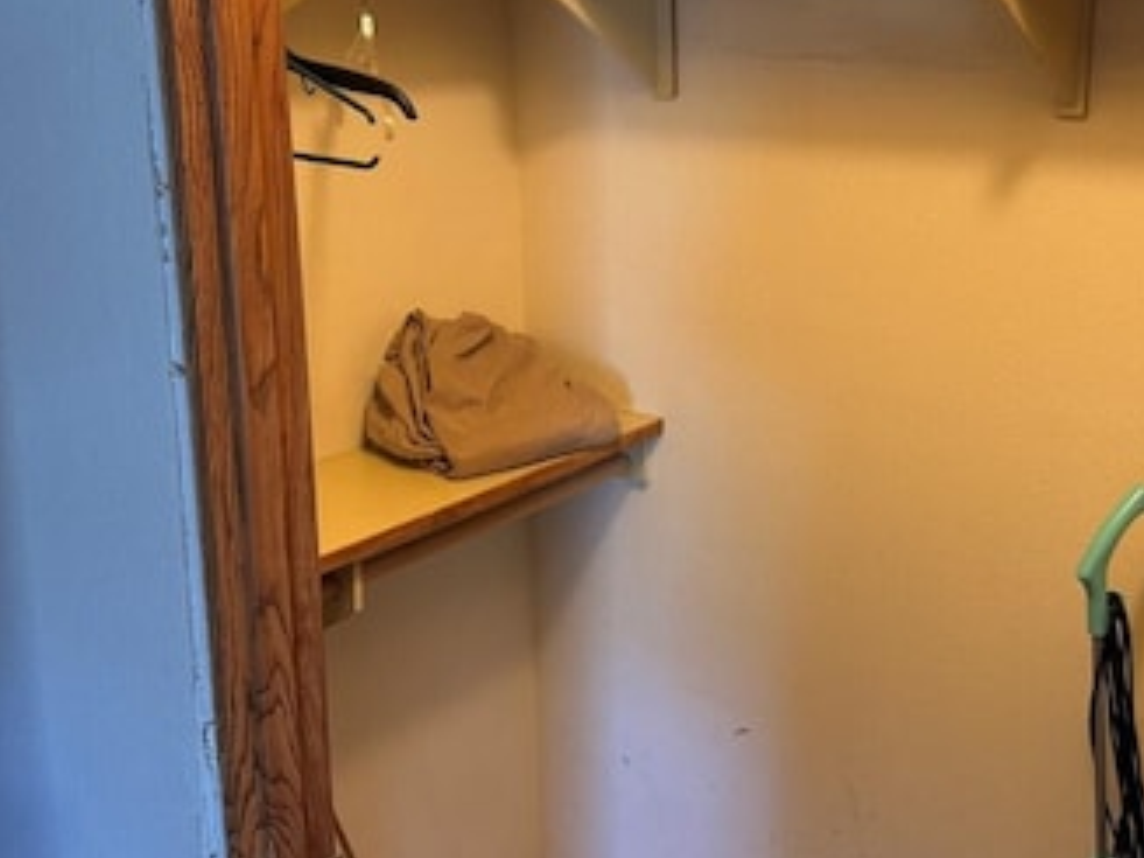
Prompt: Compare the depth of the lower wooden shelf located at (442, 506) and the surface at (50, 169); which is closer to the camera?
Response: the surface at (50, 169)

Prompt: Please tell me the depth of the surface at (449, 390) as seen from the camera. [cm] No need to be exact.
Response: 271 cm

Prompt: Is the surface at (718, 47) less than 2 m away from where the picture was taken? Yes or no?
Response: no

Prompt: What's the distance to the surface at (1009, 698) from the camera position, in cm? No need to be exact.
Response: 266 cm

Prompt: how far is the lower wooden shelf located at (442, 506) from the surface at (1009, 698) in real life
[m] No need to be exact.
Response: 0.80 m

